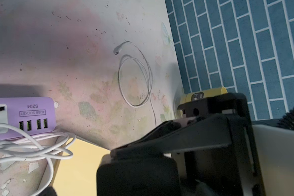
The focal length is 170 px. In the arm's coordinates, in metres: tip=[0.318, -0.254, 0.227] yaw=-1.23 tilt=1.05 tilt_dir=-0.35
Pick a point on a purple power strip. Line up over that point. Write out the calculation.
Purple power strip: at (46, 112)
Going straight down, the gripper lands at: (126, 187)
Error right in the picture ≈ 0.028 m (measured in the arm's xy plane; from this camera angle, the point appears left of the landing spot)
Error up in the picture ≈ 0.060 m
Picture right, in the arm's axes = (cos(yaw), sin(yaw)) = (cos(-1.23), sin(-1.23)) = (0.334, -0.942)
Picture up, in the arm's axes = (-sin(yaw), cos(yaw)) = (0.942, 0.334)
Move = error right × picture right + error up × picture up = 0.028 × (0.334, -0.942) + 0.060 × (0.942, 0.334) = (0.066, -0.006) m
Target = tip + move = (0.318, -0.254) + (0.066, -0.006) = (0.384, -0.260) m
Length of the move = √(0.066² + (-0.006)²) = 0.066 m
Lined up already (within 0.02 m)? 0.066 ≥ 0.02, so no
